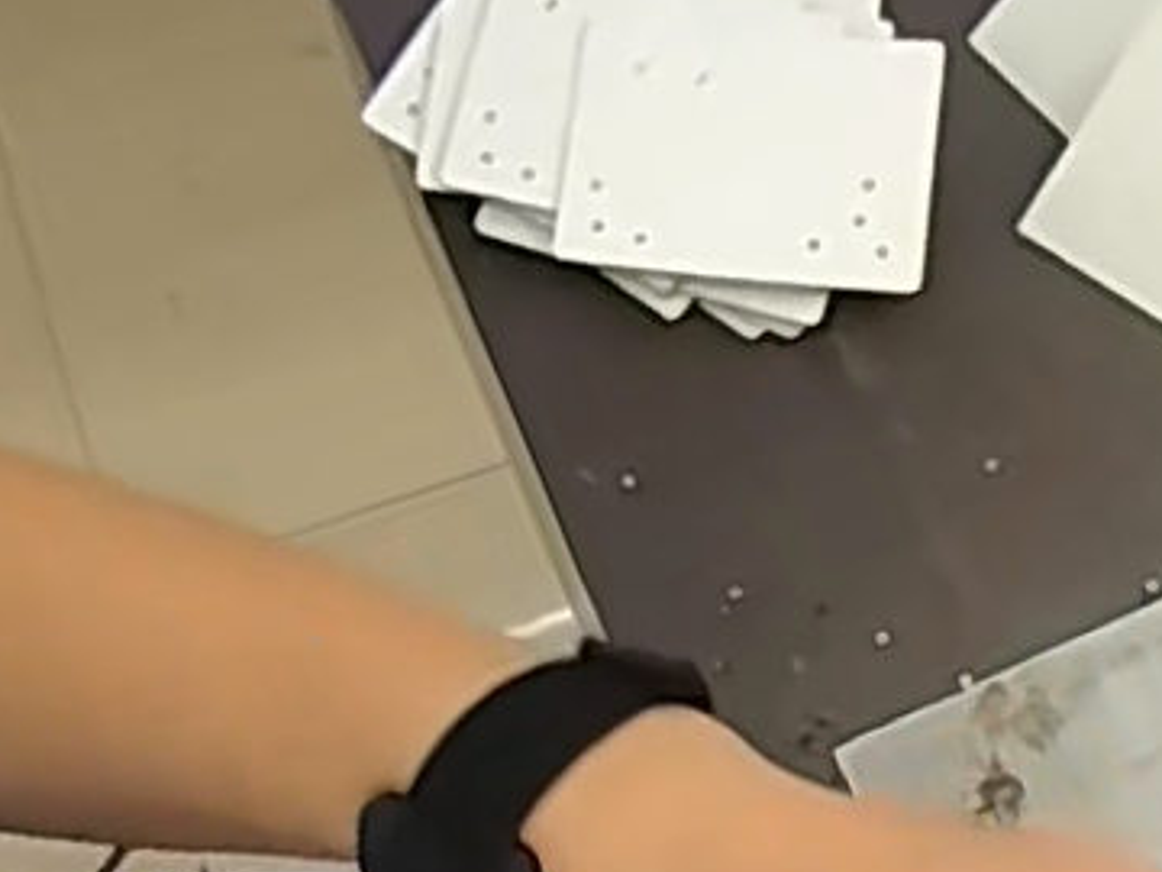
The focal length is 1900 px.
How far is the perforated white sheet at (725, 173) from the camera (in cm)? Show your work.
Opposite edges: (565, 151), (938, 151)
Real span ≈ 10.2 cm
Span in the image = 938 - 565 = 373 px
Depth = focal length · real span / span in the image = 1900 · 10.2 / 373 = 52.0 cm
